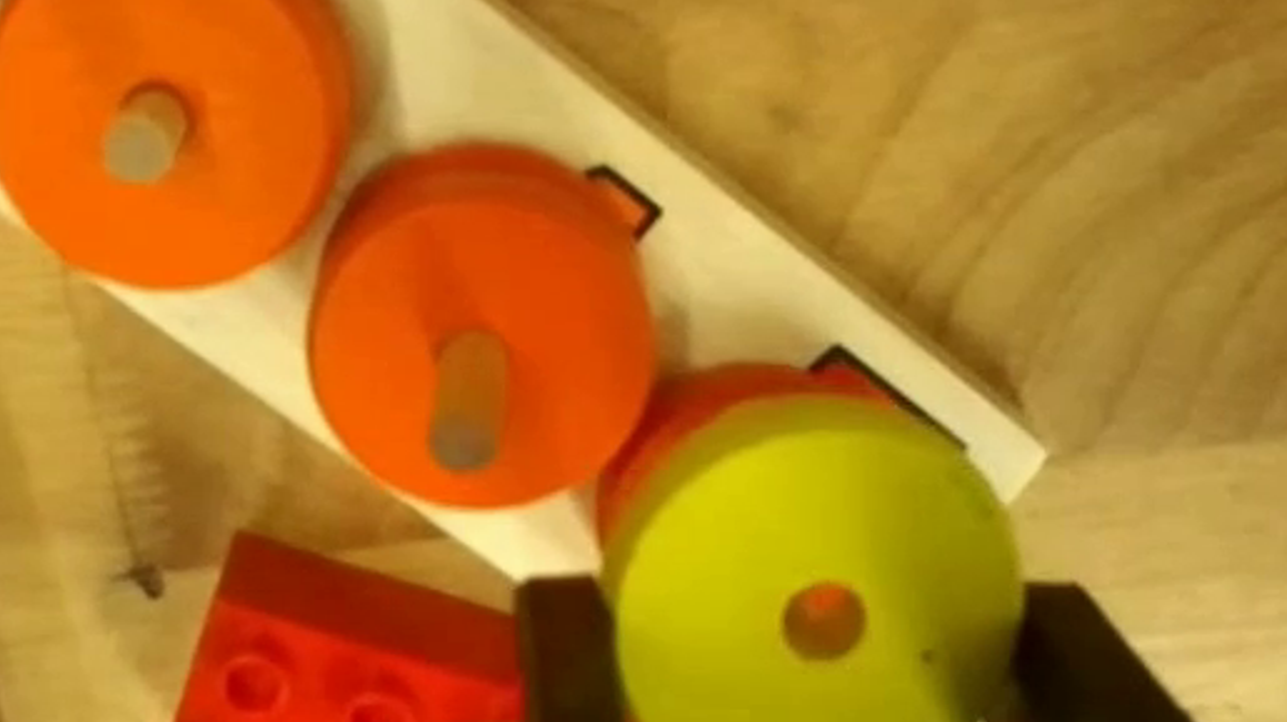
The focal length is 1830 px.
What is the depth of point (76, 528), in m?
0.243
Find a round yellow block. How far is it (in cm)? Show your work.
Position in the image: (808, 558)
Edges: (619, 632), (1017, 560)
Span in the image = sqrt((1017 - 619)^2 + (632 - 560)^2) = 404 px
Physical span: about 3.4 cm
Distance = focal length * physical span / span in the image = 1830 * 3.4 / 404 = 15.4 cm
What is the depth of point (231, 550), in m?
0.237
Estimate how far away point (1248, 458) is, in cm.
23.2
